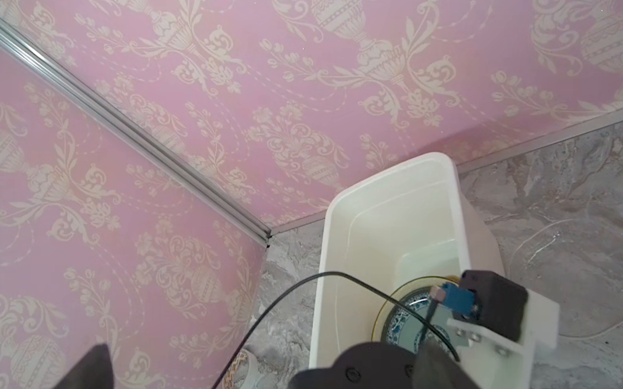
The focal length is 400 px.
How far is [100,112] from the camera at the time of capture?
882 millimetres

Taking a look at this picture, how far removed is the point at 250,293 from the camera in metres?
1.132

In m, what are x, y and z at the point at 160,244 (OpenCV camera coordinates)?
(-0.372, 0.112, 0.958)

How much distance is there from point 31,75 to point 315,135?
651mm

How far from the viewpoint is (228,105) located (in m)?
0.836

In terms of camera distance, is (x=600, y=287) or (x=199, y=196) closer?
(x=600, y=287)

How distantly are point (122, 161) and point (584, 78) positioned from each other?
926 mm

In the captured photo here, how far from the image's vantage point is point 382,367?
19.7cm

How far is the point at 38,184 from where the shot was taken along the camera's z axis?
774 mm

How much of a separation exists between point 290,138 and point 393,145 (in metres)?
0.218

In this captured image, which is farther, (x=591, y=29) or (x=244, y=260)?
(x=244, y=260)

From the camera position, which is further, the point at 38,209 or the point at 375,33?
the point at 38,209

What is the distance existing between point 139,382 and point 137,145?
499 mm

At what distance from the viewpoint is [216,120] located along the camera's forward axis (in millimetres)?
879

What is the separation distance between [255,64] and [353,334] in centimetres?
46.9

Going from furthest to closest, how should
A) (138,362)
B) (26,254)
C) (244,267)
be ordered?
(244,267)
(138,362)
(26,254)

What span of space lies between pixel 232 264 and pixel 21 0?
77.2cm

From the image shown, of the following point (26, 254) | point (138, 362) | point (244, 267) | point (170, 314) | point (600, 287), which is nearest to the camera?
point (600, 287)

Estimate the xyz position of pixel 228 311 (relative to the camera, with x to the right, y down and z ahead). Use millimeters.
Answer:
(-222, 279, 1065)

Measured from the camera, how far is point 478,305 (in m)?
0.261

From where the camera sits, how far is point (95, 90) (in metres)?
0.869

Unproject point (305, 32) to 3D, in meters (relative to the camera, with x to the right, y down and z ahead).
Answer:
(-0.012, -0.262, 0.662)

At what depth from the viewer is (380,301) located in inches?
28.68
